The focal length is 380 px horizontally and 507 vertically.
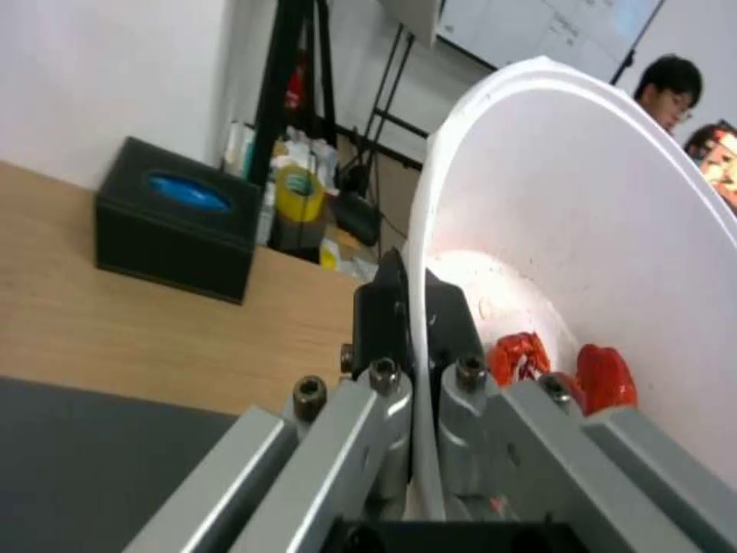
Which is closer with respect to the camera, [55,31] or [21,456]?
[21,456]

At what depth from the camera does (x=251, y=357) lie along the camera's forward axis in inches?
21.32

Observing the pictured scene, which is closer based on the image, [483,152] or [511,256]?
[483,152]

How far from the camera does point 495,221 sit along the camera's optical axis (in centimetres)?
21.8

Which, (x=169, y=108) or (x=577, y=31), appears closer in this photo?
(x=169, y=108)

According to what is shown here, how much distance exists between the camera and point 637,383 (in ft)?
0.73

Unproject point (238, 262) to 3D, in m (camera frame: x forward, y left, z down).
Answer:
(0.537, 0.187, -0.013)

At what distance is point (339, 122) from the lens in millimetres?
2909

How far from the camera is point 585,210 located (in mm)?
215

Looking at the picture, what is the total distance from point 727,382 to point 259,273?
1.930ft

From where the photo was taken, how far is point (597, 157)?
19.8cm

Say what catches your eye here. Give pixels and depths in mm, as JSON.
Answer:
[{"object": "black rectangular box", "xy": [173, 220], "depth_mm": 497}]

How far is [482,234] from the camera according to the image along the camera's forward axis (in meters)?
0.22

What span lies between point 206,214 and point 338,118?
2507mm

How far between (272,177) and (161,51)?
472 mm

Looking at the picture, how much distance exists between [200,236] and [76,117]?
23.6 cm

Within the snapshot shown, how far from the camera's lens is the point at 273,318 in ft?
1.97

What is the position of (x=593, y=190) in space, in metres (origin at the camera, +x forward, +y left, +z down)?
(0.208, -0.127, -0.035)
